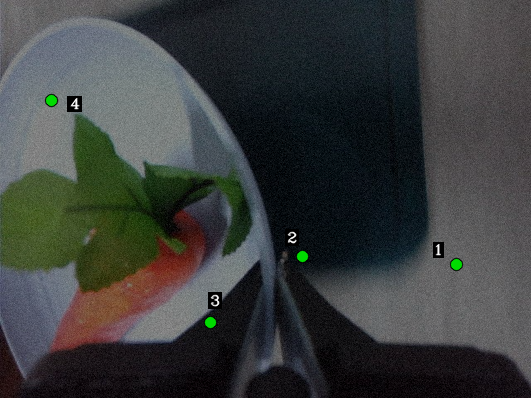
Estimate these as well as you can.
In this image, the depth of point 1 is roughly 17.4 centimetres.
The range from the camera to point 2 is 20.0 centimetres.
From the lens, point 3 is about 8.7 centimetres away.
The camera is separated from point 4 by 18.4 centimetres.
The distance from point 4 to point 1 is 20.9 centimetres.
